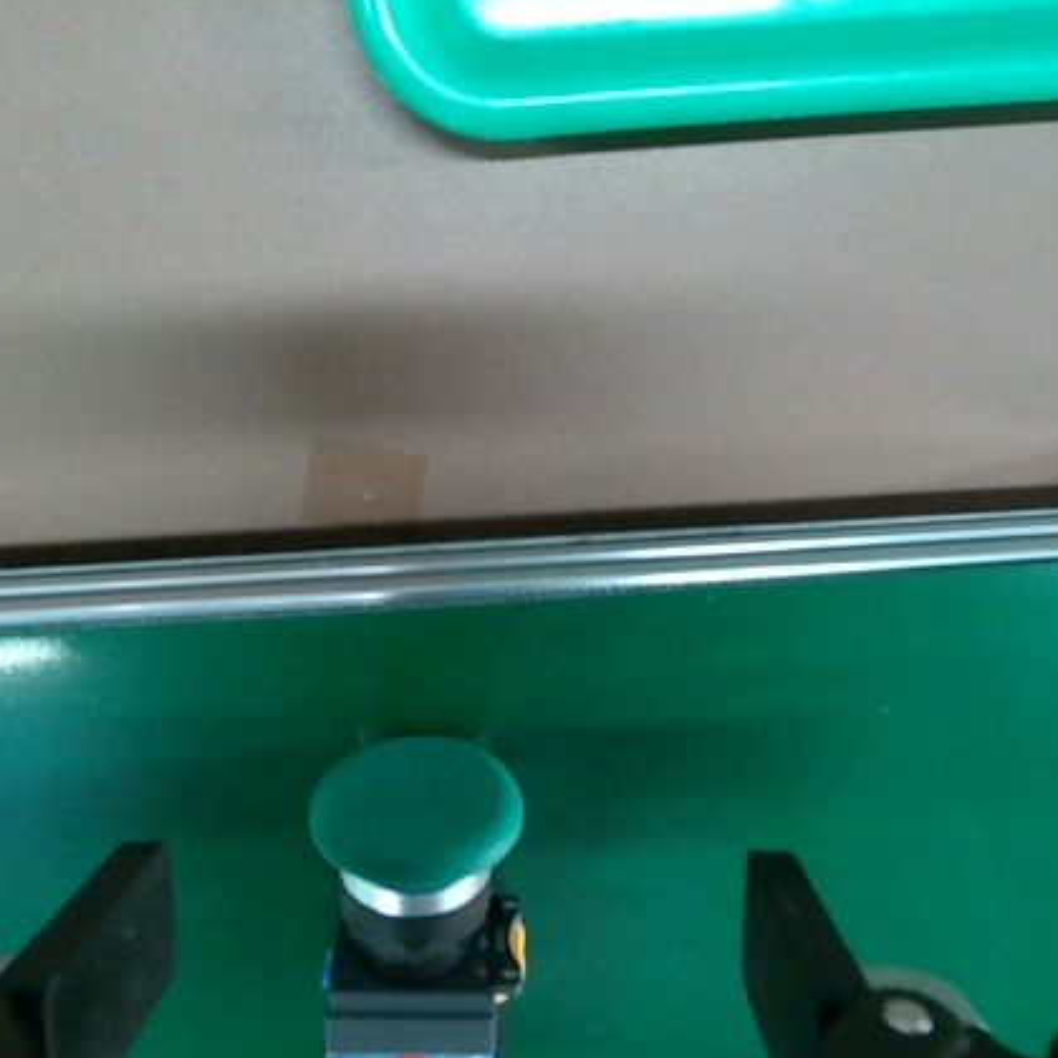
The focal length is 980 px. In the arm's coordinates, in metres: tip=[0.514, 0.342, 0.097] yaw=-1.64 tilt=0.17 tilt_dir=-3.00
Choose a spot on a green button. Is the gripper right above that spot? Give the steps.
Green button: at (415, 816)
Going straight down, the gripper lands at: (468, 809)
Error right in the picture: about -0.010 m
Error up in the picture: about -0.003 m
Picture right, in the arm's axes = (cos(yaw), sin(yaw)) = (cos(-1.64), sin(-1.64)) = (-0.069, -0.998)
Picture up, in the arm's axes = (-sin(yaw), cos(yaw)) = (0.998, -0.069)
Move = error right * picture right + error up * picture up = -0.010 * (-0.069, -0.998) + (-0.003) * (0.998, -0.069) = (-0.002, 0.010) m
Target = tip + move = (0.514, 0.342) + (-0.002, 0.010) = (0.512, 0.352) m
Distance to move = sqrt((-0.002)^2 + 0.010^2) = 0.010 m
Lined up (within 0.02 m)? 0.010 < 0.02, so yes
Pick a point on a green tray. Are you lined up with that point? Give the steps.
Green tray: at (521, 21)
Going straight down, the gripper lands at: (468, 809)
Error right in the picture: about 0.014 m
Error up in the picture: about 0.149 m
Picture right, in the arm's axes = (cos(yaw), sin(yaw)) = (cos(-1.64), sin(-1.64)) = (-0.069, -0.998)
Picture up, in the arm's axes = (-sin(yaw), cos(yaw)) = (0.998, -0.069)
Move = error right * picture right + error up * picture up = 0.014 * (-0.069, -0.998) + 0.149 * (0.998, -0.069) = (0.148, -0.024) m
Target = tip + move = (0.514, 0.342) + (0.148, -0.024) = (0.662, 0.318) m
Distance to move = sqrt(0.148^2 + (-0.024)^2) = 0.150 m
Lined up (within 0.02 m)? 0.150 >= 0.02, so no
